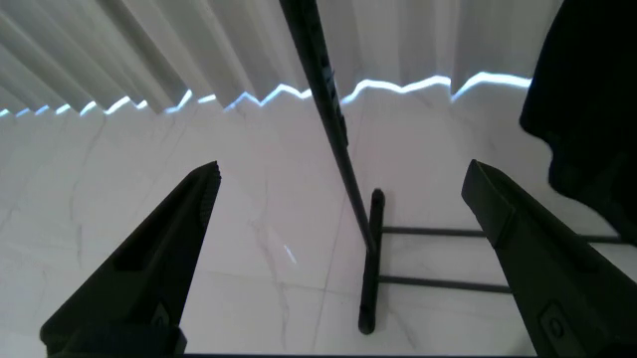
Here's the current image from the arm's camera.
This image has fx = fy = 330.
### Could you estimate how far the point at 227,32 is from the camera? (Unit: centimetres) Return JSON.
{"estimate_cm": 110.3}

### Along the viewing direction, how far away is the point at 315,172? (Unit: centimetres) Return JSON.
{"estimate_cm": 108.5}

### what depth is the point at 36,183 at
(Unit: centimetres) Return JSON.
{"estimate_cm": 143.0}

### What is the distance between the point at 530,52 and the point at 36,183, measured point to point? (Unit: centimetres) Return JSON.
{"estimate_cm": 199.9}

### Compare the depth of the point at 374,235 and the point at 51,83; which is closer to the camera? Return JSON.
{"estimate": "point at 374,235"}

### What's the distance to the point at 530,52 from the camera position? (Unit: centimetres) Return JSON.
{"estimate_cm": 95.9}

